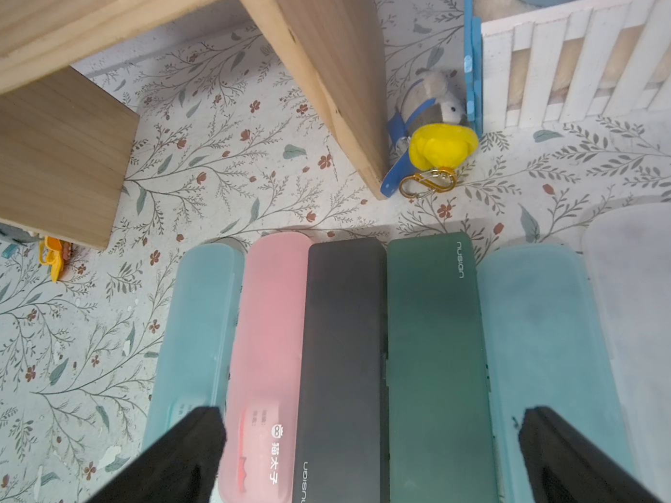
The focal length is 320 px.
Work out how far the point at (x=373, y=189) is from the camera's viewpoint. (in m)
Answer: 0.291 metres
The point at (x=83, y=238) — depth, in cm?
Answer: 44.0 centimetres
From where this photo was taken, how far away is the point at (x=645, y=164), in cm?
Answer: 22.2 centimetres
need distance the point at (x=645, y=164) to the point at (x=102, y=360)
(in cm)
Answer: 56.3 centimetres
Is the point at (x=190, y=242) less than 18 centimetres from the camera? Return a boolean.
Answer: False
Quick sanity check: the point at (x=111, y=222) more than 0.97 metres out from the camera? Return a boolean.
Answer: False
